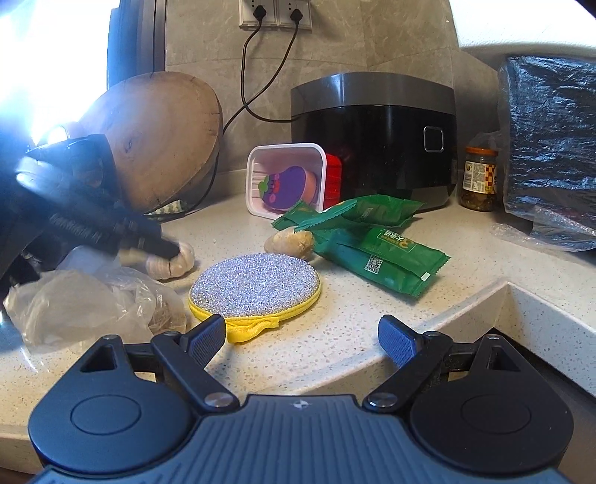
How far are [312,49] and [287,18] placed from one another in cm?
11.7

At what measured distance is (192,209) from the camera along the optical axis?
0.525 metres

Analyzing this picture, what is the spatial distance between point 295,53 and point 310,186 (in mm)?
479

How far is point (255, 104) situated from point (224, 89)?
8.7 cm

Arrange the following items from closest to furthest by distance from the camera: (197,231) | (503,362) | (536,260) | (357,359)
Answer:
(503,362)
(357,359)
(536,260)
(197,231)

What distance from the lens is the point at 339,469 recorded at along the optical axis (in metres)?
0.036

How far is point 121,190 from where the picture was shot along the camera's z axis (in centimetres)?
45.5

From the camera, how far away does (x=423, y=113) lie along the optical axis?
0.355 meters

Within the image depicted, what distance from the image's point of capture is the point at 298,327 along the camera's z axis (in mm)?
189

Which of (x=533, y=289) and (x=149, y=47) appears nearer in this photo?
(x=533, y=289)

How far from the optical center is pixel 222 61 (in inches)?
21.34

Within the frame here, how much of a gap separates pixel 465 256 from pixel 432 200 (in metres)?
0.188

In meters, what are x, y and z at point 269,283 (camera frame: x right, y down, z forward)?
(-0.025, 0.022, 0.217)

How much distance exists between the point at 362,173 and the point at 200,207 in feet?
1.144

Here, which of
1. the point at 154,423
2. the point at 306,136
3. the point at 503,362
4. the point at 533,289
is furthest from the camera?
the point at 306,136

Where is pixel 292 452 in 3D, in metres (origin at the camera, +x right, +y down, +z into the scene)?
(-0.002, 0.035, 0.041)

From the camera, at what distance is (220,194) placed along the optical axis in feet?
2.130

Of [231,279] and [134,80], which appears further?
[134,80]

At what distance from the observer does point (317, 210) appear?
0.377m

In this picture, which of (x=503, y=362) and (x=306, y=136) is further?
(x=306, y=136)

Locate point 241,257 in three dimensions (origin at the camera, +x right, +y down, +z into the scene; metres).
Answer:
(-0.058, 0.003, 0.268)

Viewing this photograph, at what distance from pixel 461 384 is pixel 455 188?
0.533 metres

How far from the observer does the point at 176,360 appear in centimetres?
7.1
